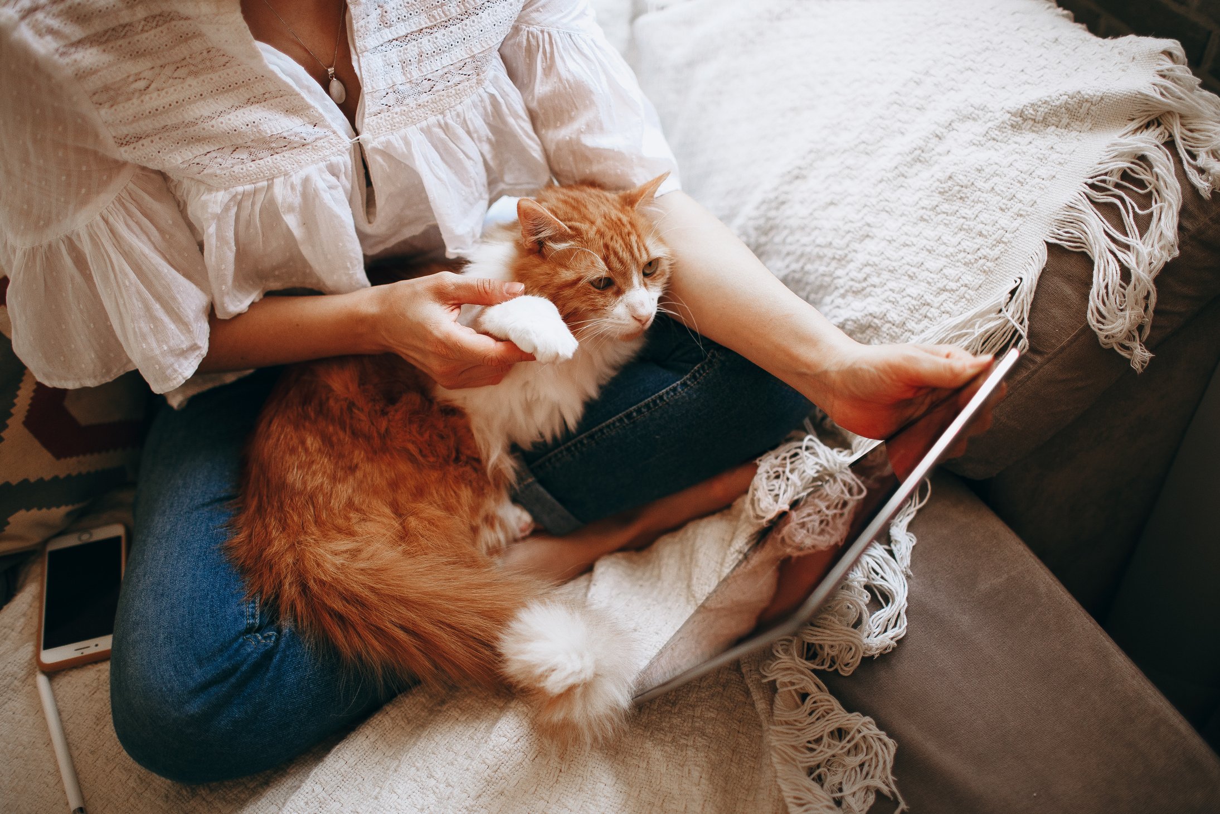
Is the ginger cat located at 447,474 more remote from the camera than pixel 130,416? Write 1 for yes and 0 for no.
0
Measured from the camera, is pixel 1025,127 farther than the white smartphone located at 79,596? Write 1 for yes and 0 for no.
0
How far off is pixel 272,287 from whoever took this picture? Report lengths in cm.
About 56.9cm.
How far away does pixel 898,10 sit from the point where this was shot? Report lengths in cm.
About 62.9cm.
